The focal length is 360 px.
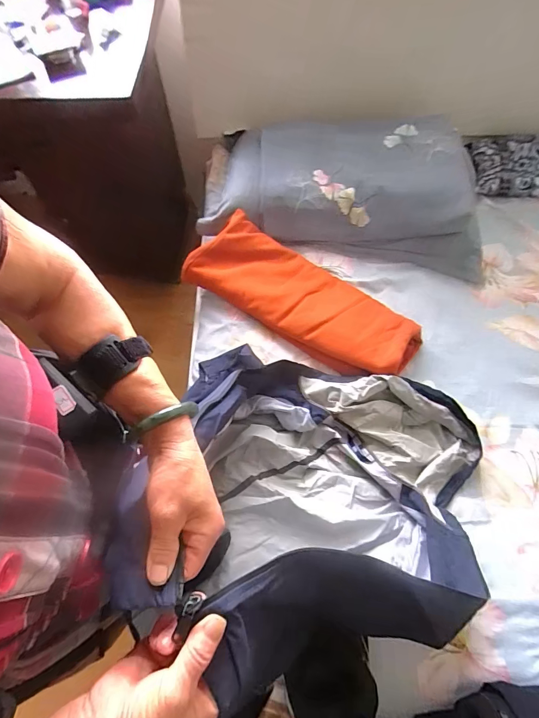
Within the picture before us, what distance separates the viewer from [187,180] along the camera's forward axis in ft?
4.739

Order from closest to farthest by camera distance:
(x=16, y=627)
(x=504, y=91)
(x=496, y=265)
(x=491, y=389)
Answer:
(x=16, y=627) → (x=491, y=389) → (x=496, y=265) → (x=504, y=91)

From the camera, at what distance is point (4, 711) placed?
0.216 meters

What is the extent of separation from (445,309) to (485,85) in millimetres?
852

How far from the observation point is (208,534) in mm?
293

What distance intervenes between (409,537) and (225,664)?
0.444m

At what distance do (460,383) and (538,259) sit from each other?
430mm

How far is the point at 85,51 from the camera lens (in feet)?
2.874

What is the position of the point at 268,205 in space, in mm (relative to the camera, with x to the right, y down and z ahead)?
(-4, -376, 896)

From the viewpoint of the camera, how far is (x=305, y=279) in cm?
84.6

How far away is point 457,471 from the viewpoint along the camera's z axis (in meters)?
0.702

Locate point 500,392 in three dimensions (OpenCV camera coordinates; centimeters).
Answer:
(48.8, 7.3, 78.4)

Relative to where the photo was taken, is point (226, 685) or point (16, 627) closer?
point (16, 627)

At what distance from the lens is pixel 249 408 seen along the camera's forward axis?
0.694m

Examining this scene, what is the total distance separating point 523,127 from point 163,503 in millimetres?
1730

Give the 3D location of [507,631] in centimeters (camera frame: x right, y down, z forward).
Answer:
(37.7, 43.5, 58.0)

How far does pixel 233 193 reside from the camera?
3.213 feet

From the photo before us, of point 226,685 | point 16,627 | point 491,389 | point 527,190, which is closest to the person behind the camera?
point 16,627

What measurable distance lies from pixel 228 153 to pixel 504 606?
1.215m

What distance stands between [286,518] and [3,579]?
51.4 cm

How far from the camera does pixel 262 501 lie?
2.075ft

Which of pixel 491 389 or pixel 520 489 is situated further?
pixel 491 389

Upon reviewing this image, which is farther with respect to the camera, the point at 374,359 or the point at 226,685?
the point at 374,359
